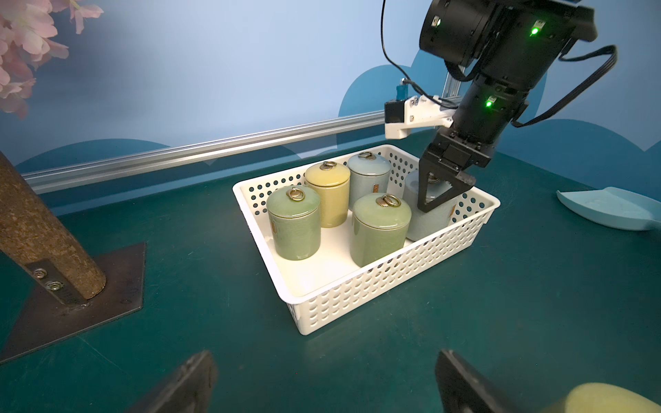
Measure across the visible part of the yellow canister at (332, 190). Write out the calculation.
True size ~ 10.3 cm
Edge pixels: (322, 162), (344, 221)
Size in the image = sqrt((344 - 322)**2 + (221 - 162)**2) = 63 px
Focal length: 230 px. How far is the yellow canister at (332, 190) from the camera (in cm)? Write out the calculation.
Depth = focal length * true size / size in the image = 230 * 10.3 / 63 = 37.6 cm
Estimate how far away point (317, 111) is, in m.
0.60
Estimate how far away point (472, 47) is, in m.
0.22
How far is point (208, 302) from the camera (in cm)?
30.3
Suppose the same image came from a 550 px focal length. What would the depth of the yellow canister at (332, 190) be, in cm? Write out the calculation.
Depth = focal length * true size / size in the image = 550 * 10.3 / 63 = 89.9 cm
